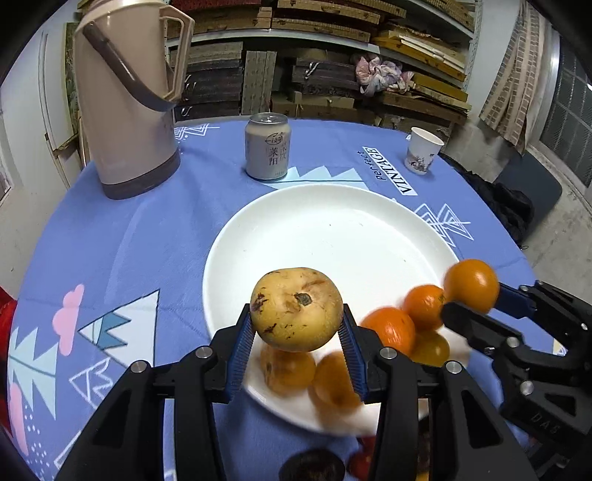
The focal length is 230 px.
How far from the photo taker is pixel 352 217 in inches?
10.61

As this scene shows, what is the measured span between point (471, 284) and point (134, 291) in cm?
27.8

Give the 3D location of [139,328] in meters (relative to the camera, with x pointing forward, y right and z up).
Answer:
(0.164, -0.145, -0.071)

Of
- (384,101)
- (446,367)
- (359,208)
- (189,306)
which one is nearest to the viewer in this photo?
(446,367)

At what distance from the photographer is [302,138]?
16.99 inches

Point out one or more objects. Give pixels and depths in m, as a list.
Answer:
- round white ceramic plate [333, 236]: 0.251 m

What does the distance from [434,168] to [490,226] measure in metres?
0.191

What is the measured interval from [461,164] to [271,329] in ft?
6.114

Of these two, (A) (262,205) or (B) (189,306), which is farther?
(A) (262,205)

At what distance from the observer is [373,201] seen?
0.874 ft

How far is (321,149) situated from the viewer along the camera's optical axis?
40.7cm

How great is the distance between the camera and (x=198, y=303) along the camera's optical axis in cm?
19.0

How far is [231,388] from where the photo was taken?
2.62 inches

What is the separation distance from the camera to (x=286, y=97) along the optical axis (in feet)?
3.915

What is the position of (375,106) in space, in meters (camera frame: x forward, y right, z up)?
(1.098, 0.468, 0.870)

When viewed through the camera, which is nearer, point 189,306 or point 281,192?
point 189,306

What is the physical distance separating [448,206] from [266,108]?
1.155 m

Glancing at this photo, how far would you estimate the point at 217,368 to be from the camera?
0.230ft
